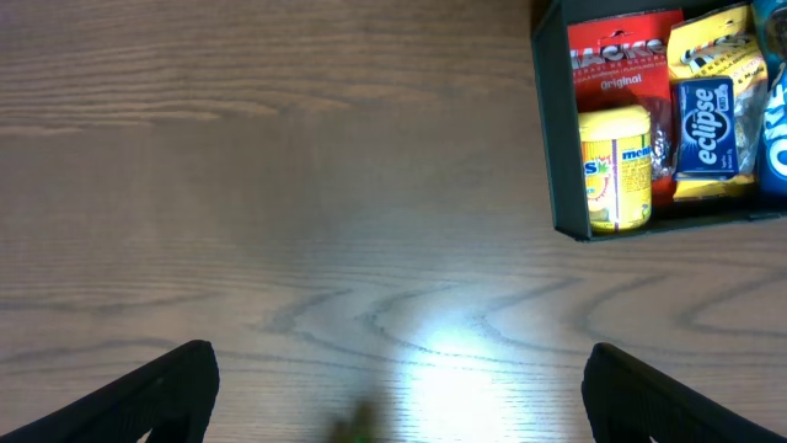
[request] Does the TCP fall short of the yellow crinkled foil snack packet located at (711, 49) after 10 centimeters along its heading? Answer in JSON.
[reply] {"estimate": true}
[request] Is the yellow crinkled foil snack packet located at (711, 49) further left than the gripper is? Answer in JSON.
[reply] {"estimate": false}
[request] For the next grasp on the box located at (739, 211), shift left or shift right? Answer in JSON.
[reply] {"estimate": "right"}
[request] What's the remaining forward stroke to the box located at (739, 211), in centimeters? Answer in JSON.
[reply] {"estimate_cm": 21.6}
